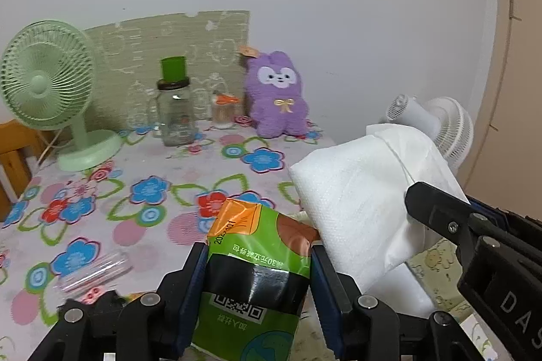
width of the purple plush bunny seen at (274, 81)?
a: 0.120 metres b: 0.043 metres c: 0.072 metres
Answer: a
Which one's nearer, the flowered cloth seen at (154, 200) or the purple plush bunny seen at (274, 81)?
a: the flowered cloth b: the purple plush bunny
Answer: a
Using depth, how far is the flowered cloth seen at (154, 200) from the purple plush bunny seen at (274, 81)?
a: 0.727 metres b: 0.513 metres c: 0.363 metres d: 0.256 metres
Answer: c
